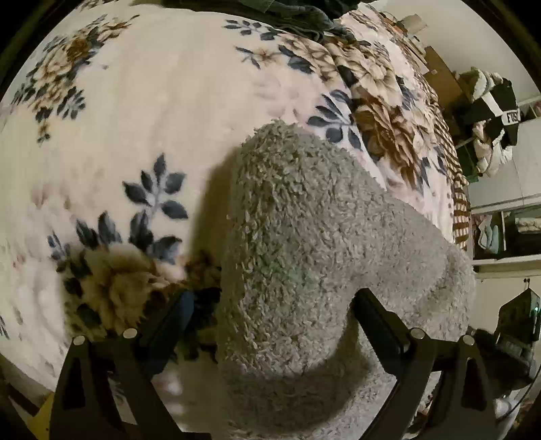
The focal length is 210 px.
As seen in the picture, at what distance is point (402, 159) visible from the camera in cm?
24.1

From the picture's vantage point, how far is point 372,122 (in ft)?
0.737

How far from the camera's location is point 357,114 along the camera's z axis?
21.9 centimetres

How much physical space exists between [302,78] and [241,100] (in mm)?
91

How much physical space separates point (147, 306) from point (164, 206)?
0.086 metres

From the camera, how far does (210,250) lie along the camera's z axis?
0.164 metres

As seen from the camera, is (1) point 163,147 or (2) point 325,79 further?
(2) point 325,79

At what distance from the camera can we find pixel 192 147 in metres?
0.154

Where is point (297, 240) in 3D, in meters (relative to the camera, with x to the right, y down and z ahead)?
(0.012, 0.004, 0.098)

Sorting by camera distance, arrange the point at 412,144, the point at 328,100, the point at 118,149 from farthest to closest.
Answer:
the point at 412,144, the point at 328,100, the point at 118,149

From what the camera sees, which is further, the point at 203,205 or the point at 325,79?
the point at 325,79

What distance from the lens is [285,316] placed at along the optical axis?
90mm

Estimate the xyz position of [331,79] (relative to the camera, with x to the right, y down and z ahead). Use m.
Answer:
(0.078, -0.202, 0.214)

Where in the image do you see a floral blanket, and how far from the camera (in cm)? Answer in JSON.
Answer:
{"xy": [135, 118], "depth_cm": 13.5}

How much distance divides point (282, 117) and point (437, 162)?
13.26 inches

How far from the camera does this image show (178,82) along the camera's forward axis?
148 millimetres

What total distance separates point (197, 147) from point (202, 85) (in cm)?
7.1

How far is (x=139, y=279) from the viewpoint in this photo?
0.484ft
